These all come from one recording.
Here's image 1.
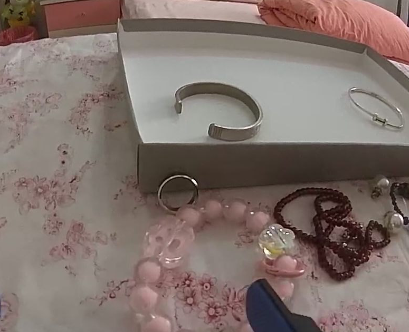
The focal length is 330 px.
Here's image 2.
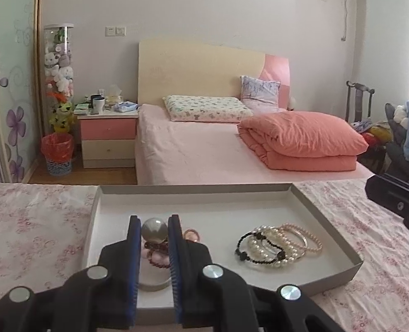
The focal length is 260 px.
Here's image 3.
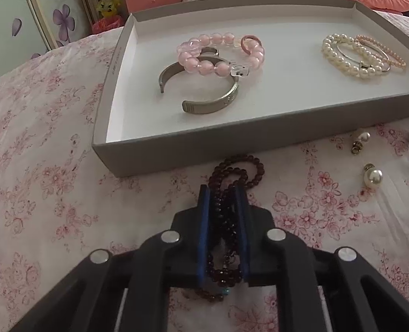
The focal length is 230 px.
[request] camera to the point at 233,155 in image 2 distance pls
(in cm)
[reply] 141.0 cm, roughly.
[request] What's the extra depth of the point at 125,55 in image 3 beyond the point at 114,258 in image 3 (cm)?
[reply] Around 12.7 cm, I think.
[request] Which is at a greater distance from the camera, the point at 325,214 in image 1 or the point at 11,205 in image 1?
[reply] The point at 325,214 in image 1 is the farther one.
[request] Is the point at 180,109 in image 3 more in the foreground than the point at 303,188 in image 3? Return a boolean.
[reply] false
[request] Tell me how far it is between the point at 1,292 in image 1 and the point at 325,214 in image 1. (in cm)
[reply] My estimate is 17.6 cm.
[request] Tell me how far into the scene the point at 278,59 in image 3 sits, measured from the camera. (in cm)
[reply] 19.4 cm, roughly.
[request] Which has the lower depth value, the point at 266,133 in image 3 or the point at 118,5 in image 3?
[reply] The point at 266,133 in image 3 is nearer.
